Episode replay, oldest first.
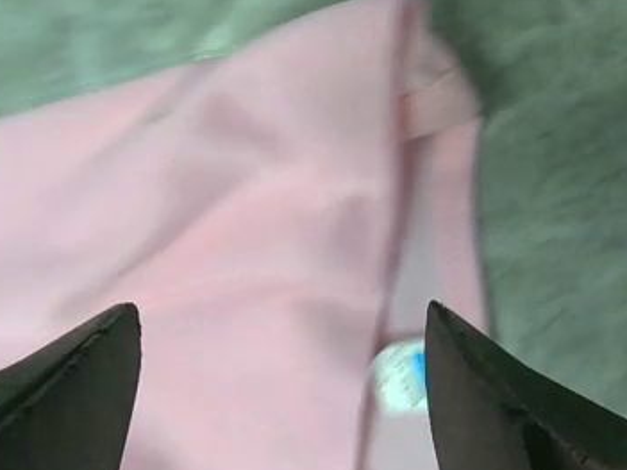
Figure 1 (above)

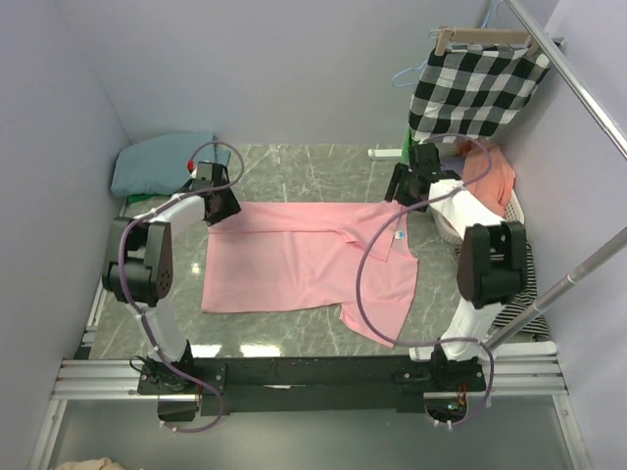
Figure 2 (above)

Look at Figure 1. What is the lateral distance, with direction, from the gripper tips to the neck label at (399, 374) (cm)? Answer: Right by 3.7 cm.
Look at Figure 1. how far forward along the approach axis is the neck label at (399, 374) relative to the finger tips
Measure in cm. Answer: 3.5 cm.
